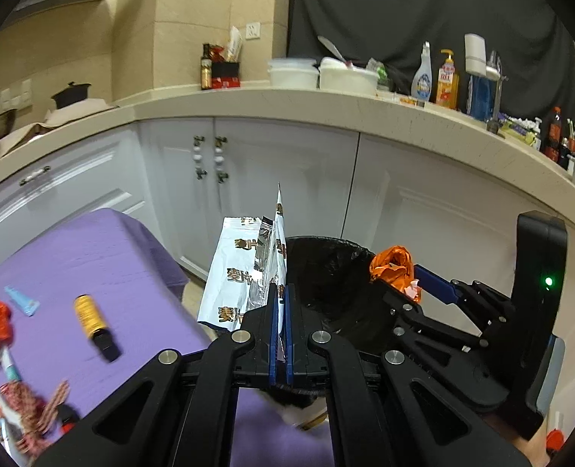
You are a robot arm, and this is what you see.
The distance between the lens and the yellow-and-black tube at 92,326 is 13.0 centimetres.
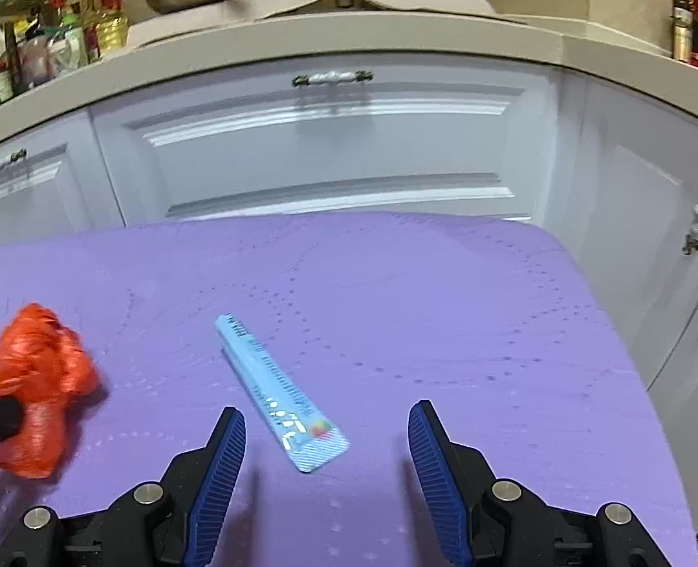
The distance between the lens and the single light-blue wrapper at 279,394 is 15.9 centimetres.
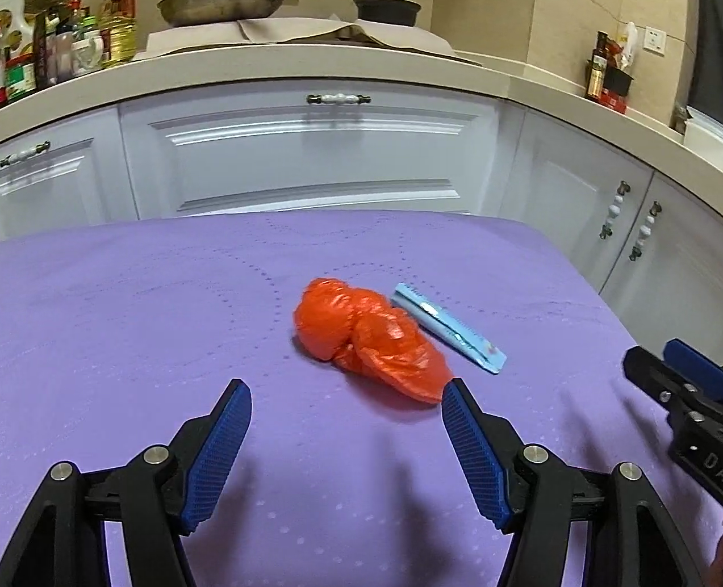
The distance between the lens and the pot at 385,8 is 67.4 centimetres.
